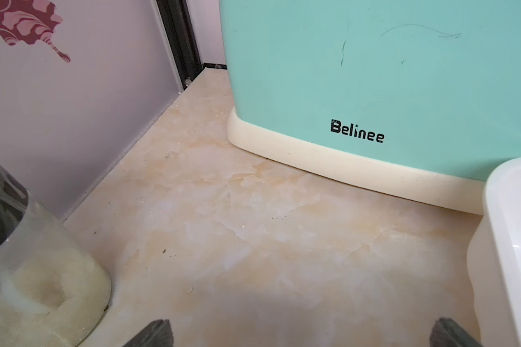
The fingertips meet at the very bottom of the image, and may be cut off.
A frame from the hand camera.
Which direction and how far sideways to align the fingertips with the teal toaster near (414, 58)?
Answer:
7.1 centimeters right, more or less.
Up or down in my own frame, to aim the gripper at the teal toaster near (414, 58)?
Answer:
The gripper should go up.
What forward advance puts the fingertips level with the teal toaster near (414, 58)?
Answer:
Looks like 11.9 centimeters.
